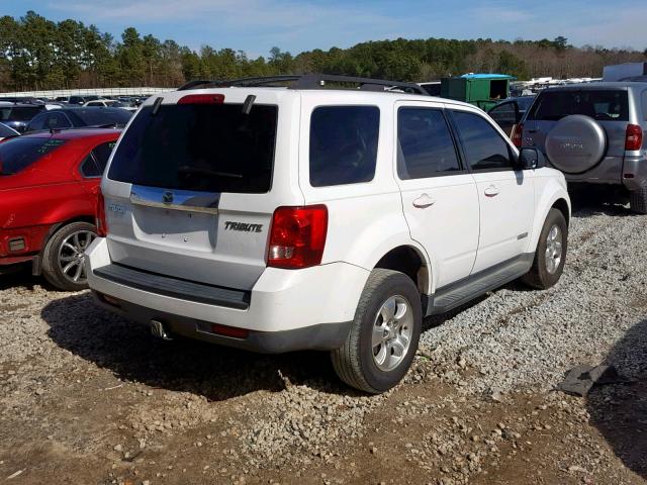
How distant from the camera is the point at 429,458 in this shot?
3.29 m

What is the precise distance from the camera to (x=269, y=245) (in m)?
3.29

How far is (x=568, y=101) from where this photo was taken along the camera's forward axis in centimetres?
928

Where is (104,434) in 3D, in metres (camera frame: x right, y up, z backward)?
(-1.21, -1.07, -3.51)

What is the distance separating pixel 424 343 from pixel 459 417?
1076 millimetres

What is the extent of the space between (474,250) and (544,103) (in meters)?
5.78

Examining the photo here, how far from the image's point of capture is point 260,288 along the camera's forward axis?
3.25m

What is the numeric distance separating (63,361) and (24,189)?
1.96 meters

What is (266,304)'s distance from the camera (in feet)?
10.6

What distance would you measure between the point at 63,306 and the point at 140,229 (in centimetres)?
216

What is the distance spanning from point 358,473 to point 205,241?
1.47 m

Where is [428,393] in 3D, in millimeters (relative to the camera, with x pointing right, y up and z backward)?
(655, -946, -3965)

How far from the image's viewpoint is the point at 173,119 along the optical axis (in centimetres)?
383

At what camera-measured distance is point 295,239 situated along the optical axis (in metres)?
3.27

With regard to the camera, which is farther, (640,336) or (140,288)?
(640,336)

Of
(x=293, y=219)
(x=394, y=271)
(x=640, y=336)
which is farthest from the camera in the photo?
(x=640, y=336)

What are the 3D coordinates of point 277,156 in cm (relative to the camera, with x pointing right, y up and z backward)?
(-24, 45, -332)

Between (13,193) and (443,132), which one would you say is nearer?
(443,132)

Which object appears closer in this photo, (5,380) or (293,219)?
(293,219)

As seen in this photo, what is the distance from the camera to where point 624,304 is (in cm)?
550

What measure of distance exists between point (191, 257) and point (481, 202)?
2267 mm

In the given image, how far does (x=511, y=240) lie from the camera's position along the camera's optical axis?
5.20m

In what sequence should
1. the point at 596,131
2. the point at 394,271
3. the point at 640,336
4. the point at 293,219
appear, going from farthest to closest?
1. the point at 596,131
2. the point at 640,336
3. the point at 394,271
4. the point at 293,219
